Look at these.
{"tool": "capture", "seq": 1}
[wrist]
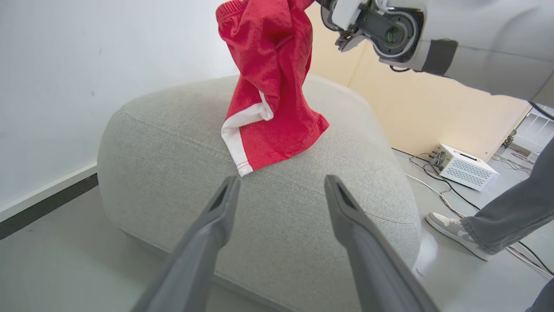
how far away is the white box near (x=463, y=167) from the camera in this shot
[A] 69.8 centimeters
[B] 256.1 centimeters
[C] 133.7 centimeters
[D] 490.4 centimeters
[C]
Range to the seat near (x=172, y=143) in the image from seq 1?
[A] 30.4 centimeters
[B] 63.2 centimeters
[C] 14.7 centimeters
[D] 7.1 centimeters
[A]
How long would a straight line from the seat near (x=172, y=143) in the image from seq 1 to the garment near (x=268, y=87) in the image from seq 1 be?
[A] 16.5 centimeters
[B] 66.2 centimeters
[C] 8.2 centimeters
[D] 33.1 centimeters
[A]
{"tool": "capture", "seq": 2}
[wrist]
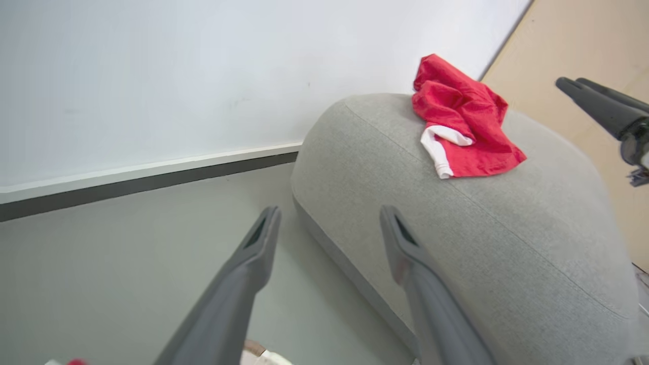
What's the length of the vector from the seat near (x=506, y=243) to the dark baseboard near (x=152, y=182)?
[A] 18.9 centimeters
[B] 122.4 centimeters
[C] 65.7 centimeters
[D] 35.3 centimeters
[C]
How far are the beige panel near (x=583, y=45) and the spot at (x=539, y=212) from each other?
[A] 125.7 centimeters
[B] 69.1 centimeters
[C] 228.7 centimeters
[A]
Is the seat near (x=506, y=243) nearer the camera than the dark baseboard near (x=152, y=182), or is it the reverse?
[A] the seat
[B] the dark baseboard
[A]
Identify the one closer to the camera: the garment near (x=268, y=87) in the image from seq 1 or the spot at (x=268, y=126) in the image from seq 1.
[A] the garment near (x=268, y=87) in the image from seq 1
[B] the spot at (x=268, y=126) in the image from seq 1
[A]
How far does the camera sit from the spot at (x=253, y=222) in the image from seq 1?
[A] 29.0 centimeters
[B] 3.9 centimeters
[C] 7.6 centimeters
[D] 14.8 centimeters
[A]
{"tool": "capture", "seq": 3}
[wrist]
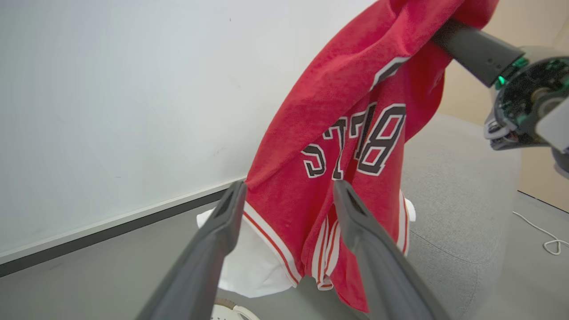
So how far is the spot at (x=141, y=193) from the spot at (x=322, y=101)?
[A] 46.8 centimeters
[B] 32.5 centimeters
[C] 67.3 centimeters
[C]
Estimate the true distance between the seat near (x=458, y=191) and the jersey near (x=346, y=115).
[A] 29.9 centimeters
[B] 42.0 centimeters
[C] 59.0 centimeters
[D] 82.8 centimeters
[B]
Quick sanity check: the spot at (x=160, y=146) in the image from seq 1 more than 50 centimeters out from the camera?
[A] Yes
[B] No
[B]
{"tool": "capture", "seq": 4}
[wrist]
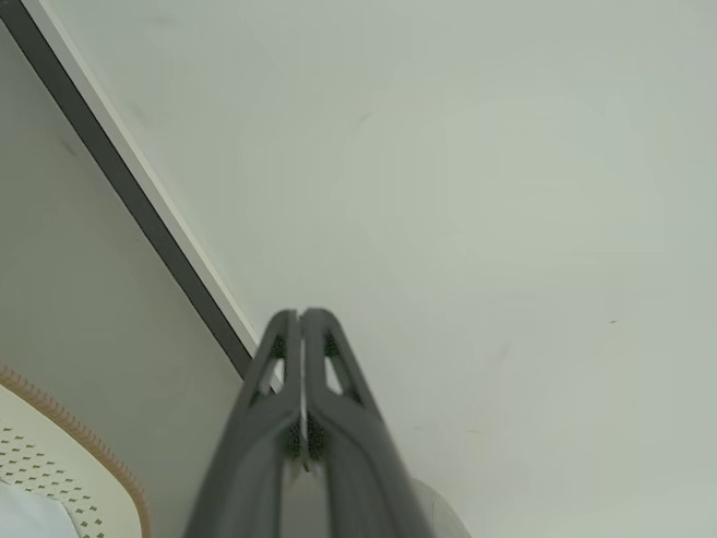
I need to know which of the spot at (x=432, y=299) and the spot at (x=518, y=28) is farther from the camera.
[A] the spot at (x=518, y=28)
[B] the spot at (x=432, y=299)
[B]
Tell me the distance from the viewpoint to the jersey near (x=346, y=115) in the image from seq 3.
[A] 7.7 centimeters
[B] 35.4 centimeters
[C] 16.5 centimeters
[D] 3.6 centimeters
[C]
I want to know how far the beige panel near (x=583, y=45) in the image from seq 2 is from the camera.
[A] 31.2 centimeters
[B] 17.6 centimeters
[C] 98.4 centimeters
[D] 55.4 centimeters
[C]
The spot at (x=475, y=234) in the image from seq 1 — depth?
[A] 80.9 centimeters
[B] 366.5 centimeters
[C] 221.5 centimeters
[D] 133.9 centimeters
[A]
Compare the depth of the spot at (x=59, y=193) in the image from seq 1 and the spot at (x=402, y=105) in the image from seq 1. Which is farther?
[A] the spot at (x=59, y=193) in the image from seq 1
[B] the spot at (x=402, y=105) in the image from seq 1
[B]
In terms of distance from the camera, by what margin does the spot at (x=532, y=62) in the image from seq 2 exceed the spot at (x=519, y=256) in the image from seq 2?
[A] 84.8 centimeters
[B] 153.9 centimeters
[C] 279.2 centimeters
[A]
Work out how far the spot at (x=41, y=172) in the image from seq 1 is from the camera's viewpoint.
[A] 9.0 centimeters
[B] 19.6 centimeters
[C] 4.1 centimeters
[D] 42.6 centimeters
[D]
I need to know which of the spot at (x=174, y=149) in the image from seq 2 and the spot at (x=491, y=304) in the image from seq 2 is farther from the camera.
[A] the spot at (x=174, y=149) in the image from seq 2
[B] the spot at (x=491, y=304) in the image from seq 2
[A]
